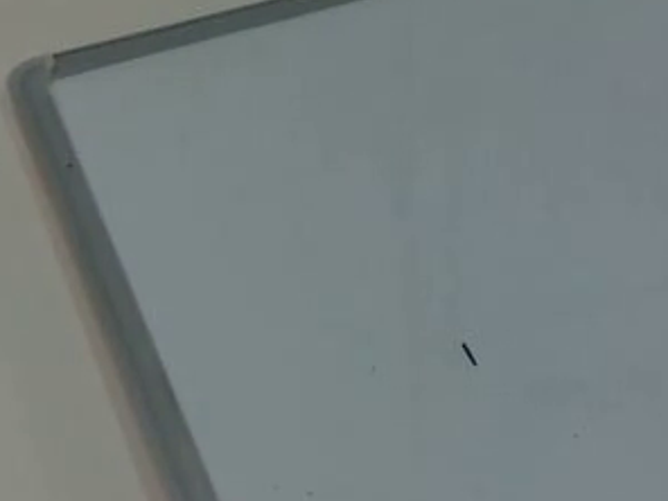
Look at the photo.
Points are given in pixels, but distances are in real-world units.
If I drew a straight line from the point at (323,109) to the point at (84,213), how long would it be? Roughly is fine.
12 centimeters
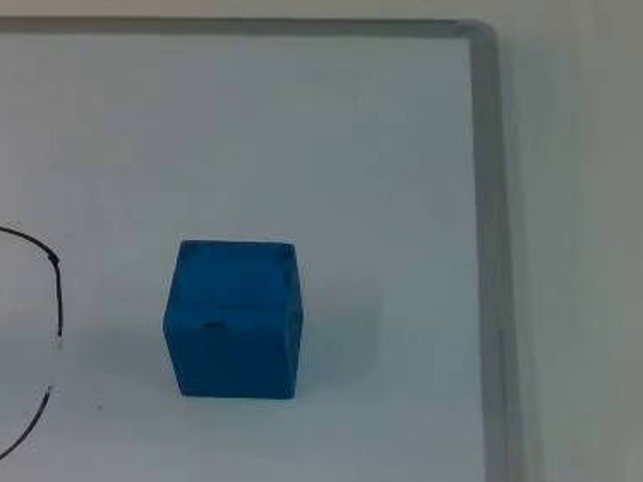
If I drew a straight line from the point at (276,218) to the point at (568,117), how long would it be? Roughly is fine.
18 centimeters
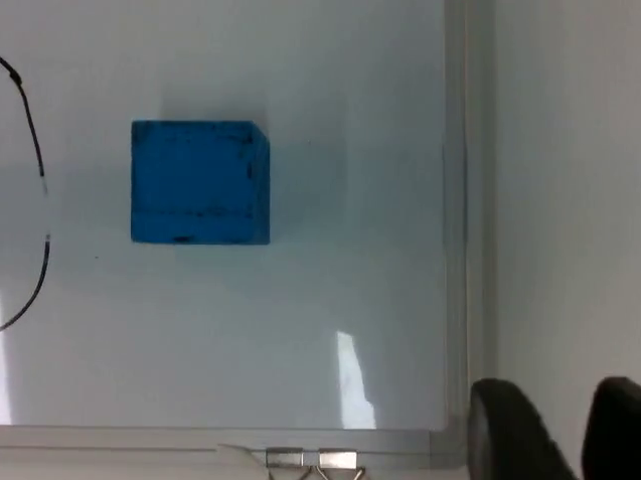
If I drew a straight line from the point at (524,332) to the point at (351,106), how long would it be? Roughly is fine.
13 centimeters
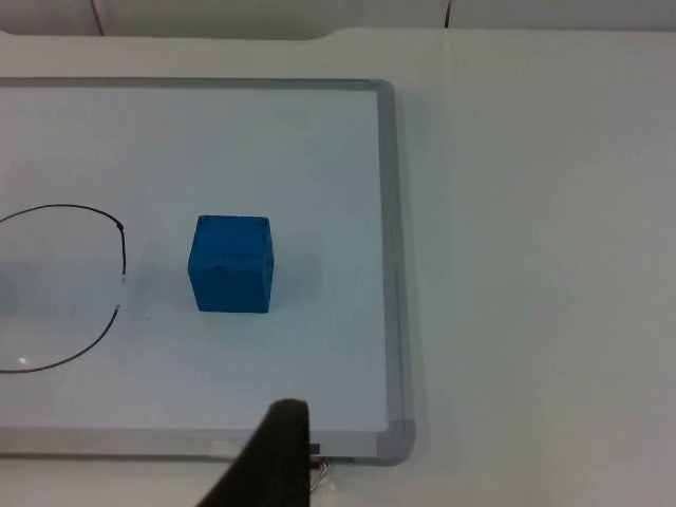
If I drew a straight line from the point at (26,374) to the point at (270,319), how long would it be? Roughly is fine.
16 centimeters
